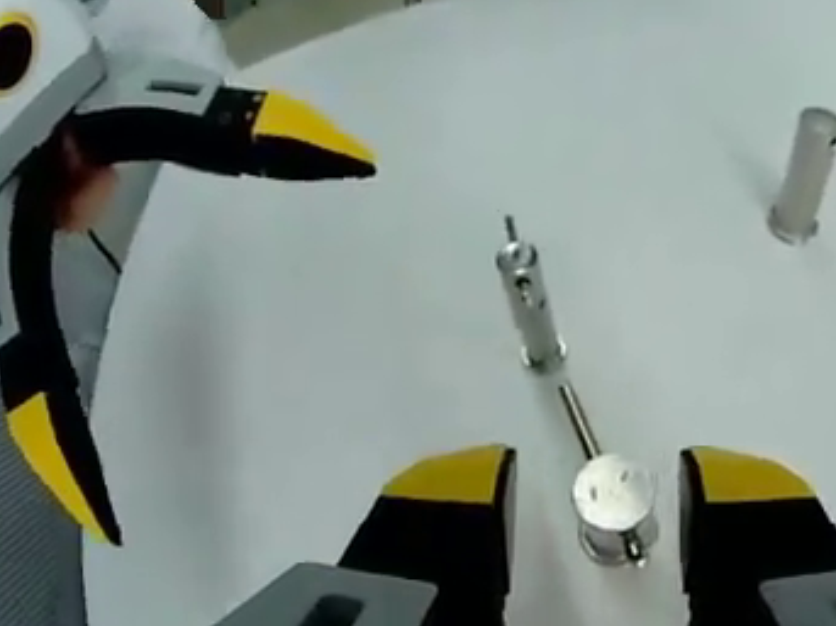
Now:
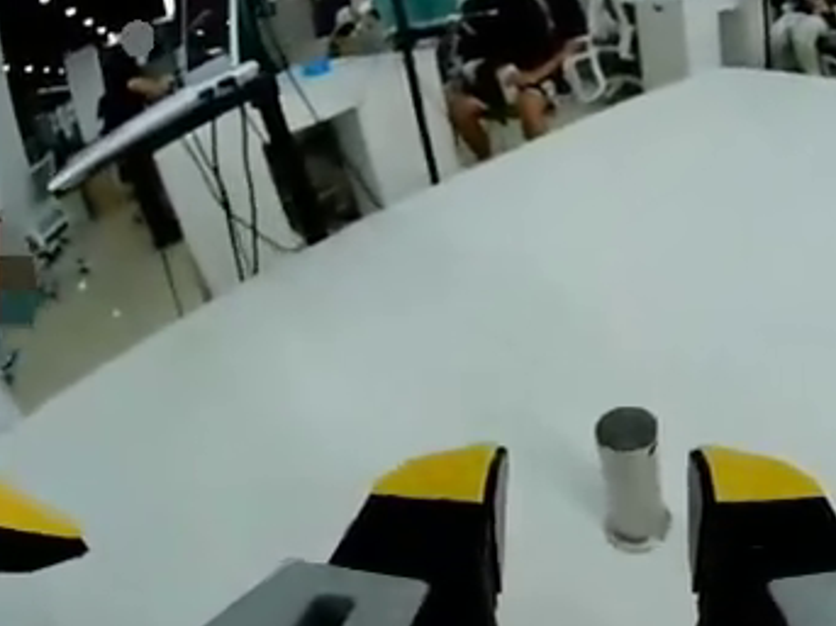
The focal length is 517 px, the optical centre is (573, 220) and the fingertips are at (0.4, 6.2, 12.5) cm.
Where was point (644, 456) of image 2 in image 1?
[827, 148]
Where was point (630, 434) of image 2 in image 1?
[825, 130]
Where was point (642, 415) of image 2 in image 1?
[834, 118]
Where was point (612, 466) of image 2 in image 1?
[799, 151]
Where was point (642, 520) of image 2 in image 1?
[803, 210]
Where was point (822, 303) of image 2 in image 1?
out of view
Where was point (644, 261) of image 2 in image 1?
out of view
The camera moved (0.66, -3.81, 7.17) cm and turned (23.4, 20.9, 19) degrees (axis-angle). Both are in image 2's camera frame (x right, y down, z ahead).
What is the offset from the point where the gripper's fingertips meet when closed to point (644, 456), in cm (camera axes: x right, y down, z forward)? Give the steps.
Match in image 1: (827, 148)
Lens distortion: too large to triangulate
Estimated depth ≈ 14.1 cm
Right of the camera ≈ 2.1 cm
Down from the camera ≈ 7.0 cm
From the fingertips = (right, down, depth) − fingertips = (2.1, 7.0, 14.1) − (0.4, 6.2, 12.5) = (1.7, 0.8, 1.6) cm
Between the fingers? no
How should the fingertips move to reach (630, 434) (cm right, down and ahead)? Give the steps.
Match in image 1: (825, 130)
Lens distortion: too large to triangulate
Estimated depth ≈ 14.4 cm
Right of the camera ≈ 1.7 cm
Down from the camera ≈ 6.4 cm
From the fingertips = (right, down, depth) − fingertips = (1.7, 6.4, 14.4) − (0.4, 6.2, 12.5) = (1.3, 0.2, 1.9) cm
Between the fingers? no
